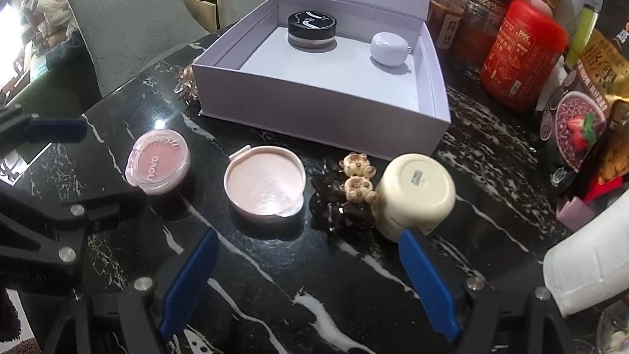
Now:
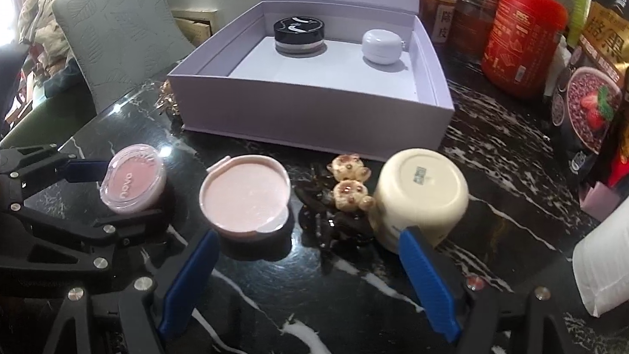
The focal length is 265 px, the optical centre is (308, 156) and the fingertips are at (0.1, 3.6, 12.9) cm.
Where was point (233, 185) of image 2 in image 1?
[253, 172]
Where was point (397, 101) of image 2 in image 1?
[402, 109]
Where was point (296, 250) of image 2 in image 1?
[307, 232]
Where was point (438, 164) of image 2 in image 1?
[432, 169]
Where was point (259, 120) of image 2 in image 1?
[276, 113]
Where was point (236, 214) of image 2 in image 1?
[256, 199]
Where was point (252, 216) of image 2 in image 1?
[272, 202]
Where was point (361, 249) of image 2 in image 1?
[362, 234]
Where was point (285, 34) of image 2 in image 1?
[299, 28]
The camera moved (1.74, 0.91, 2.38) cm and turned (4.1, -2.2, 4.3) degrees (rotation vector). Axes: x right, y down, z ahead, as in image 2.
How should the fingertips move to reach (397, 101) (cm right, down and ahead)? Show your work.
In image 1: (402, 109)
Lens distortion: small
With the camera's turn undone = (402, 109) rotated by (-4.1, 2.2, -4.3) degrees = (409, 121)
Shift in y = 121 − 101 = 20 px
Pixels from centre = 121 − 156 = -35 px
Depth = (focal length × move down − pixels from centre × move ahead) / shift = (265 × 0.91 − (-35) × 2.38) / 20 = (241.15 − (-83.3)) / 20 = 324.45 / 20 = 16.2 cm
Right of the camera ≈ 5.8 cm
Down from the camera ≈ -3.6 cm
Offset = (right, down, depth) − fingertips = (5.8, -3.6, 16.2) − (0.1, 3.6, 12.9) = (5.7, -7.2, 3.3) cm
Between the fingers? no
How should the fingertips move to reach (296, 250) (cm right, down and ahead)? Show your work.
In image 1: (307, 232)
Lens distortion: small
With the camera's turn undone = (307, 232) rotated by (-4.1, 2.2, -4.3) degrees = (324, 253)
Shift in x = 324 − 296 = 28 px
Pixels from centre = 324 − 308 = 16 px
Depth = (focal length × move right − pixels from centre × move ahead) / shift = (265 × 1.74 − 16 × 2.38) / 28 = (461.1 − 38.08) / 28 = 423.02 / 28 = 15.1 cm
Right of the camera ≈ -0.7 cm
Down from the camera ≈ 5.6 cm
Offset = (right, down, depth) − fingertips = (-0.7, 5.6, 15.1) − (0.1, 3.6, 12.9) = (-0.8, 2.0, 2.2) cm
Between the fingers? no
